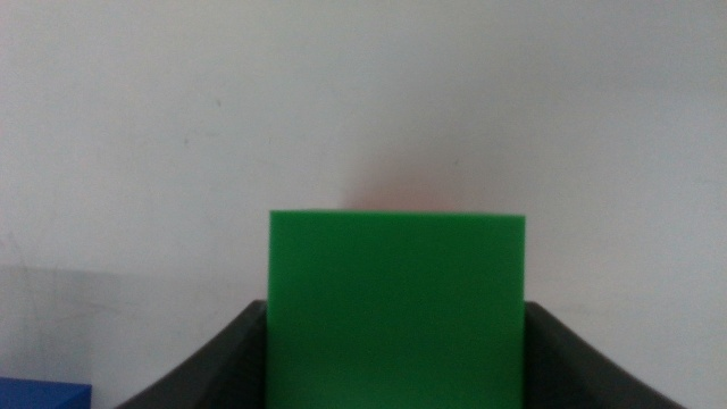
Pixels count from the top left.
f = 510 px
<question>Point the gripper at the green cube seen at (397, 307): going by the camera picture, up or down? Reply in plain English.</question>
<answer>Judging by the wrist camera, the tool tip reaches alignment with the green cube seen at (397, 307) by moving up.</answer>
<question>Camera-to-green cube seen at (397, 307) range? Measure in m. Reply in plain English.</question>
<answer>The range from the camera to the green cube seen at (397, 307) is 0.105 metres.</answer>
